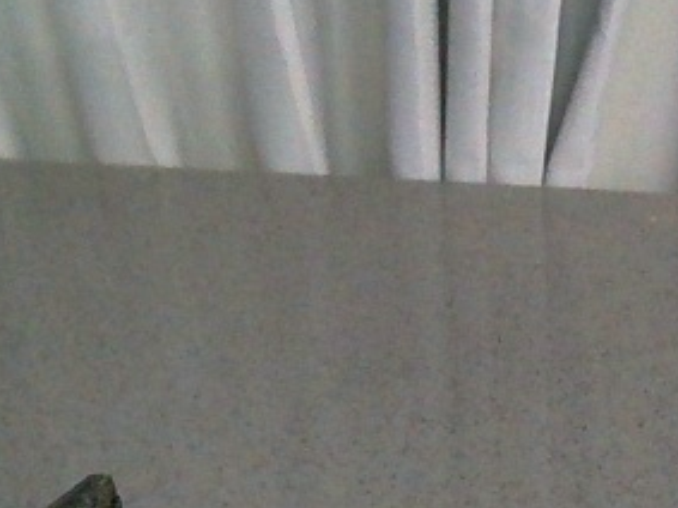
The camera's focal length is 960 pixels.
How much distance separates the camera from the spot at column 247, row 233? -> 64.6 centimeters
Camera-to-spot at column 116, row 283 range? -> 60.4 centimeters
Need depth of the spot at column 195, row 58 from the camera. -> 72.7 centimeters
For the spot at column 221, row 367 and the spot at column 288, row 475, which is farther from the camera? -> the spot at column 221, row 367
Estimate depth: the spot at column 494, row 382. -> 48.6 centimeters
